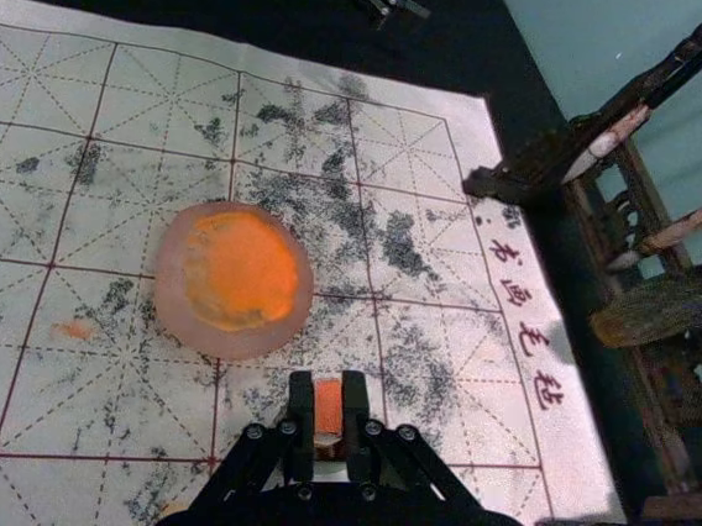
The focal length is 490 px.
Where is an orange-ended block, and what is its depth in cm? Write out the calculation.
Location: (326, 389)
Edge pixels: (328, 379), (328, 432)
Apparent size = 432 - 379 = 53 px
Real size: about 1.6 cm
Distance = focal length * real size / apparent size = 490 * 1.6 / 53 = 14.8 cm
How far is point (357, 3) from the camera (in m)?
0.330
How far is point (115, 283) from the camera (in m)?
0.280
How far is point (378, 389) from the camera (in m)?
0.289
